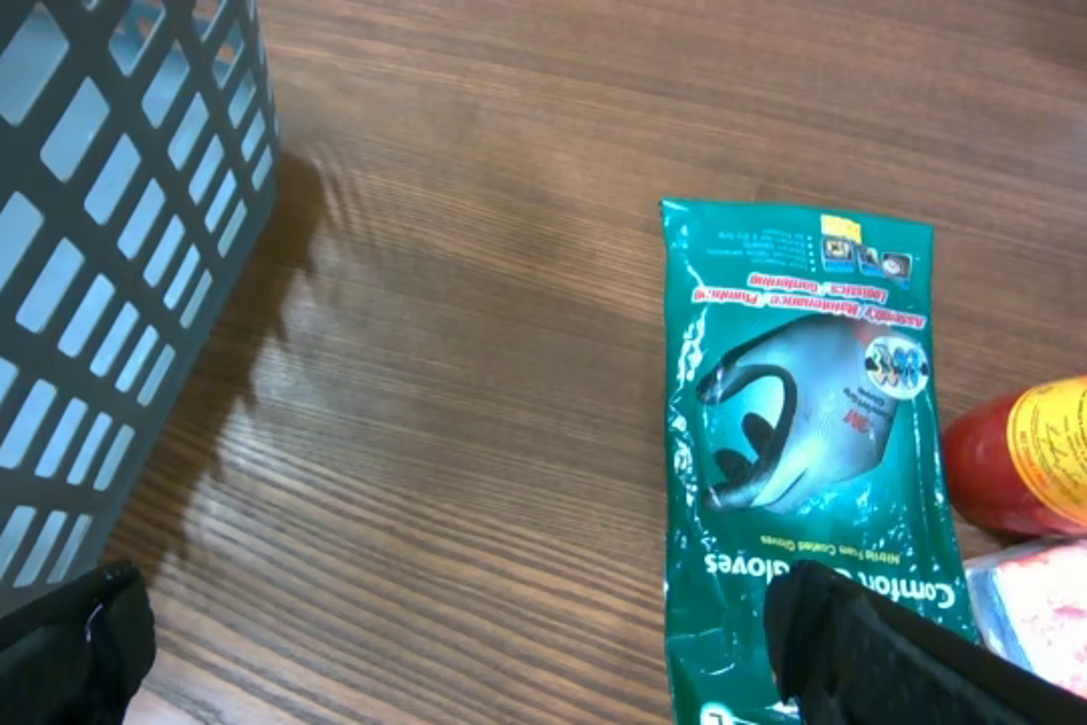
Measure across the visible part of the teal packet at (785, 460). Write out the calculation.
Real size ≈ 12.3 cm
Edge pixels: (669, 462), (939, 459)
Size in pixels = √((939 - 669)² + (462 - 459)²) = 270 px
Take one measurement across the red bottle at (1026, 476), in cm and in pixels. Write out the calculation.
Real size ≈ 6.1 cm
Edge pixels: (1026, 391), (1026, 532)
Size in pixels = 532 - 391 = 141 px
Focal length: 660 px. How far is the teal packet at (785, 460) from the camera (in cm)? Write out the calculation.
Depth = focal length × real size / size in pixels = 660 × 12.3 / 270 = 30.1 cm
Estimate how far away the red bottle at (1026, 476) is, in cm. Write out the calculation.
Depth = focal length × real size / size in pixels = 660 × 6.1 / 141 = 28.6 cm
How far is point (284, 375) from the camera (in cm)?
32.2
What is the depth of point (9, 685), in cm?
6.8
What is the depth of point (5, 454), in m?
0.186
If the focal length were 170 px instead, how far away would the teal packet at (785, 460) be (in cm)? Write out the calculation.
Depth = focal length × real size / size in pixels = 170 × 12.3 / 270 = 7.7 cm
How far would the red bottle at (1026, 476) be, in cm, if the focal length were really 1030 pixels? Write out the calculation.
Depth = focal length × real size / size in pixels = 1030 × 6.1 / 141 = 44.6 cm
